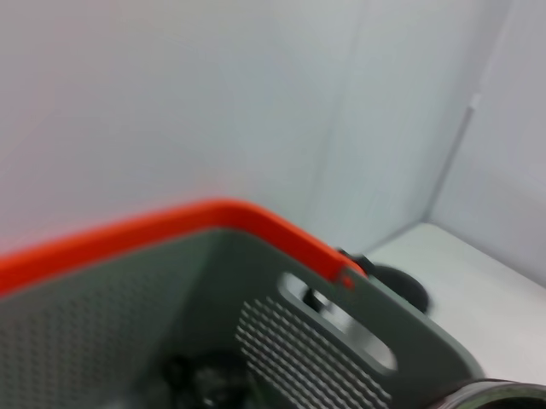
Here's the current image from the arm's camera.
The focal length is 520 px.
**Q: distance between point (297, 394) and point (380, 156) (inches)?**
Around 13.1 in

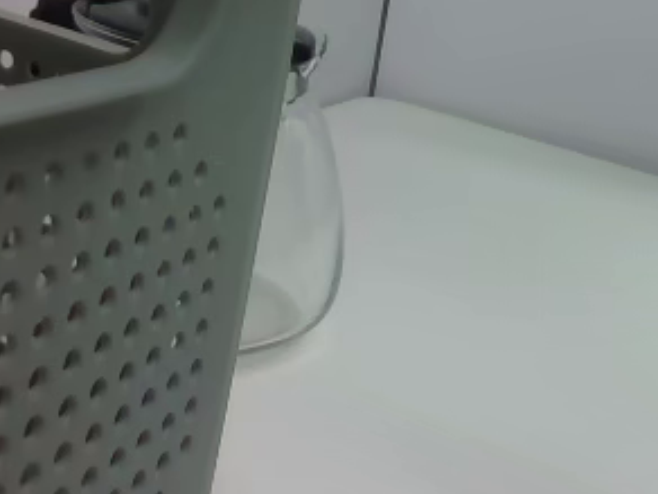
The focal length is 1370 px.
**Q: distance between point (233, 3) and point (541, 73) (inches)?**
Around 25.3 in

